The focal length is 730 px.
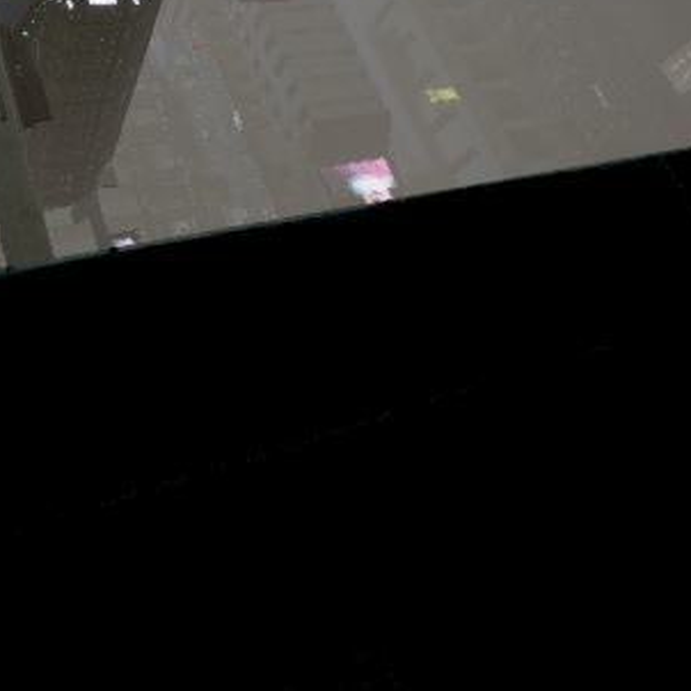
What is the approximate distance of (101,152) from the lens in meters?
26.2

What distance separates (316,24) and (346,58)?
4.79 metres

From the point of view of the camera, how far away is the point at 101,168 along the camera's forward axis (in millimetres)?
27718

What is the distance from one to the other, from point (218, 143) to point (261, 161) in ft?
17.5

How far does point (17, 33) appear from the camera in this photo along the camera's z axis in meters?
16.5

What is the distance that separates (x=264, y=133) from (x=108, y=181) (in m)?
43.8

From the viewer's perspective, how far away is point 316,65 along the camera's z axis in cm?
6965

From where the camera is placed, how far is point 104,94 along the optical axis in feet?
74.3

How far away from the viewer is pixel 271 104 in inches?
2834

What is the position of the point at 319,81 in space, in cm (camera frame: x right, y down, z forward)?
(-240, -2592, 6923)

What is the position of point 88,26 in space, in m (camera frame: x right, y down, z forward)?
(-7.29, -9.20, 19.02)

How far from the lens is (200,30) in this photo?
70.6 m

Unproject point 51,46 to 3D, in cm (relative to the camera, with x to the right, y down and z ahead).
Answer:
(-867, -892, 1963)

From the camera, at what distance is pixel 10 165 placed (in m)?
14.6

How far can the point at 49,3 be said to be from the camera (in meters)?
17.3
